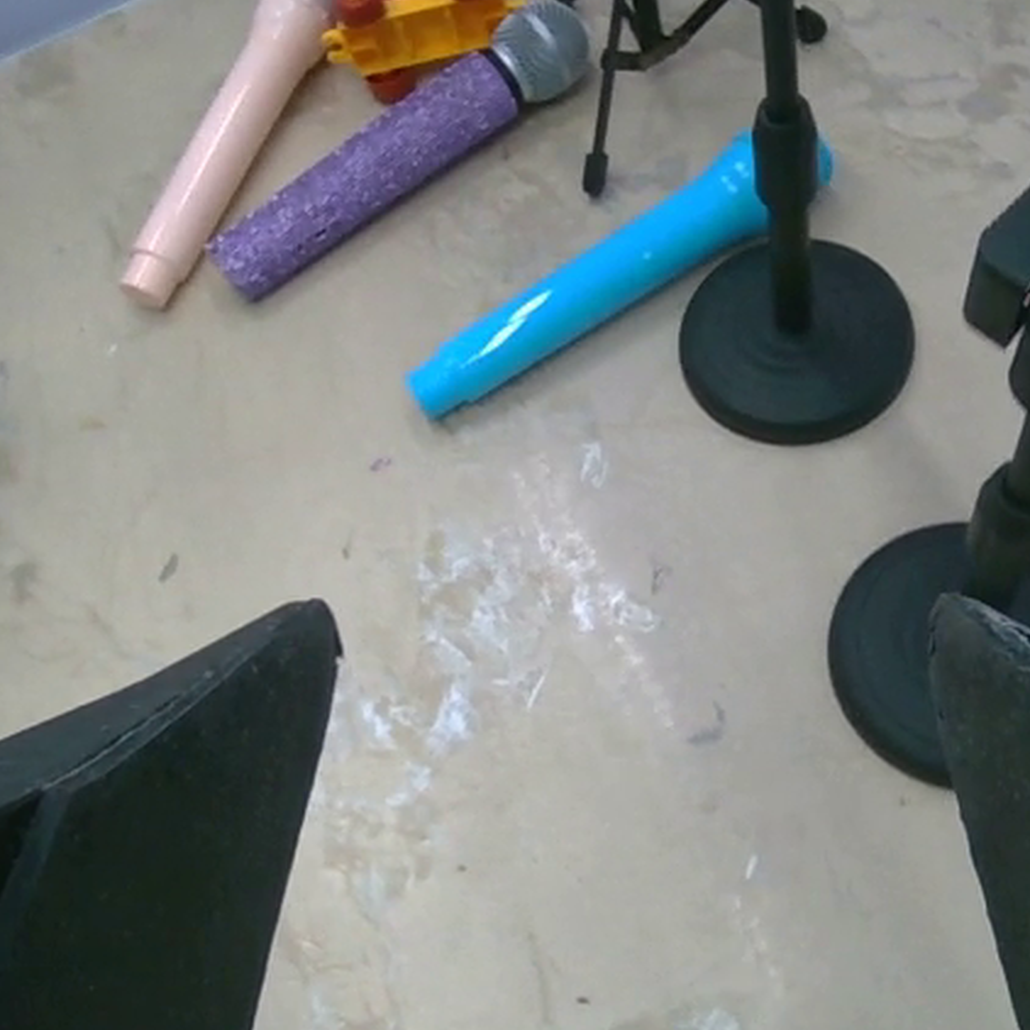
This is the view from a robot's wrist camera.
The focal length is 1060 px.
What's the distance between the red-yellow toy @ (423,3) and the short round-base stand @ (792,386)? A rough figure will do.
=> About 12 in
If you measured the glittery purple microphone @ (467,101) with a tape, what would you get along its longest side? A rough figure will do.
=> About 9 in
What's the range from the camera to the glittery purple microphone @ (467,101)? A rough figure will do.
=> About 22 in
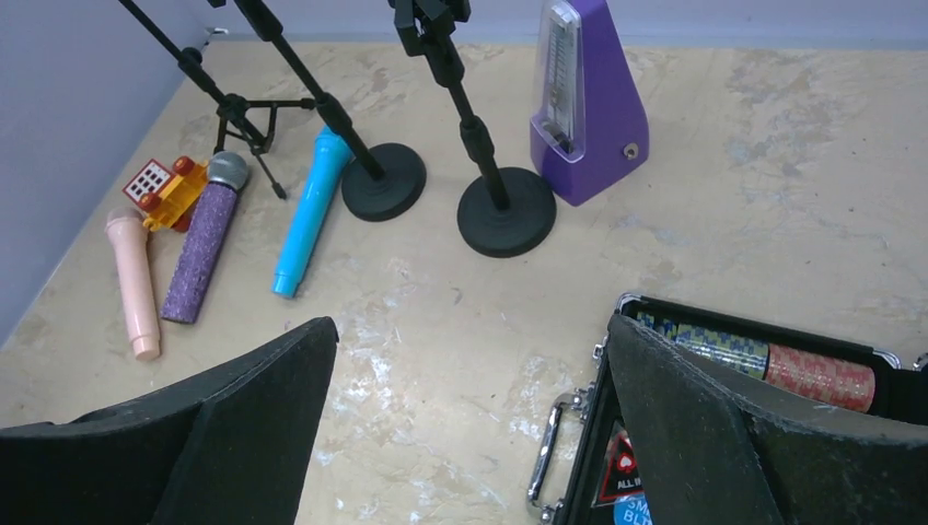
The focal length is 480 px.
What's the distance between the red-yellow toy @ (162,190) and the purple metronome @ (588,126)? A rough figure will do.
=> About 22 in
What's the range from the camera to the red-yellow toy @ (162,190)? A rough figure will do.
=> About 25 in
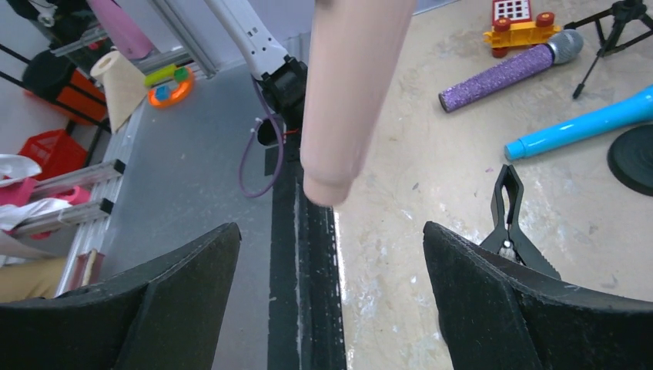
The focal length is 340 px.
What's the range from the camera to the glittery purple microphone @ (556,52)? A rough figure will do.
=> About 21 in
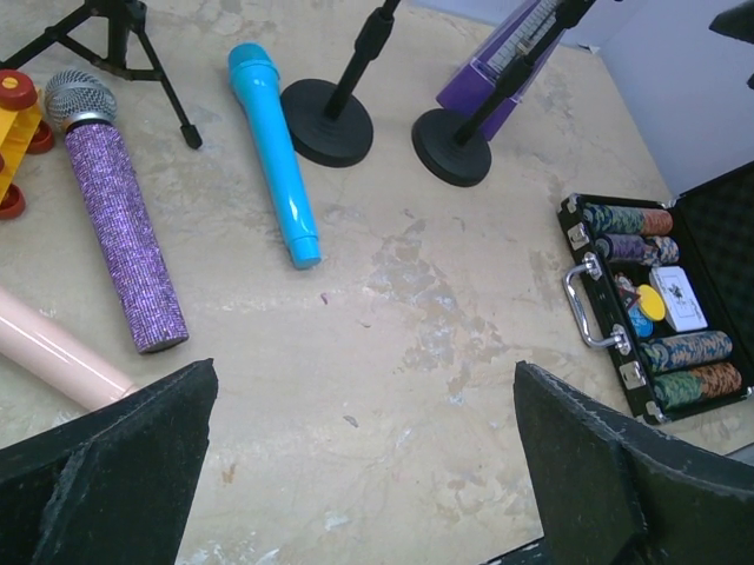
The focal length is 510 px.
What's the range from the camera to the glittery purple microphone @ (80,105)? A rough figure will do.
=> About 15 in
